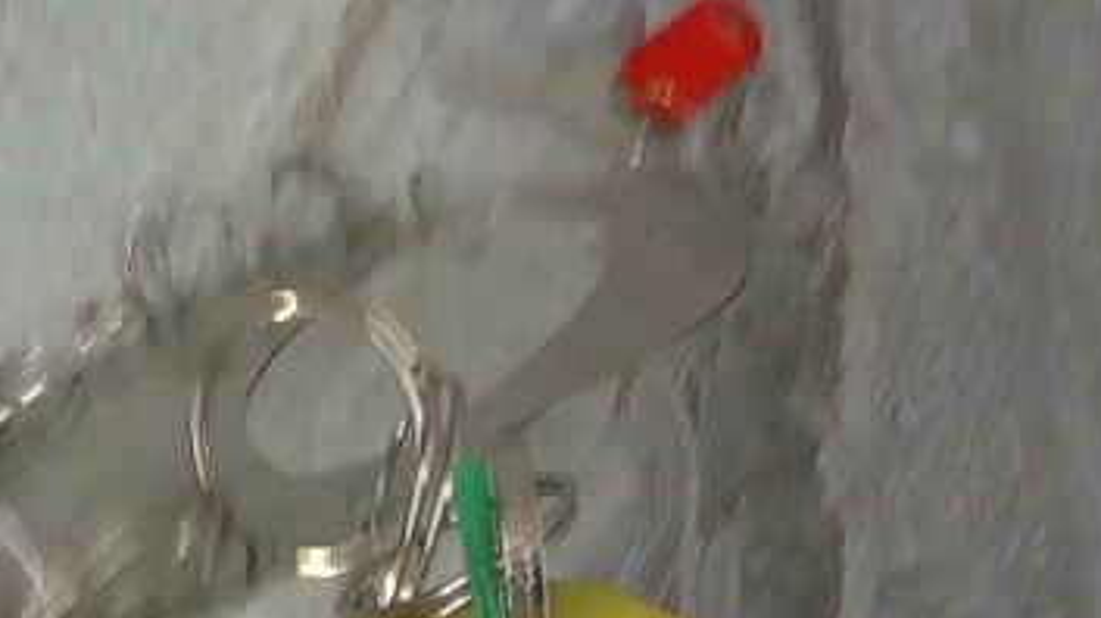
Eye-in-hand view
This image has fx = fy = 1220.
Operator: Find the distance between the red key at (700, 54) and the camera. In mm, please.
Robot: 309 millimetres
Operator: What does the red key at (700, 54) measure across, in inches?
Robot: 0.8 inches
